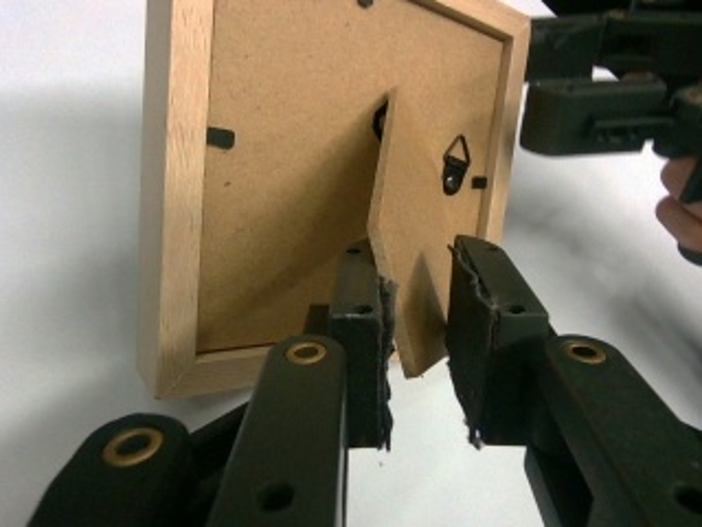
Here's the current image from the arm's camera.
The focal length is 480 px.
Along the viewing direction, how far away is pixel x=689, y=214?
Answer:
Roughly 211mm
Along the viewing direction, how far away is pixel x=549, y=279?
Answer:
Roughly 251mm
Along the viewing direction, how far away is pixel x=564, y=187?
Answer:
Roughly 307mm
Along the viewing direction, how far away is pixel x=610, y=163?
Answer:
Roughly 355mm
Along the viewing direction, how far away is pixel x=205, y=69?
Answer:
Roughly 104mm
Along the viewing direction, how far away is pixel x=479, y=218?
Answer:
Roughly 172mm
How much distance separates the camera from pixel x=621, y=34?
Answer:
Roughly 172mm
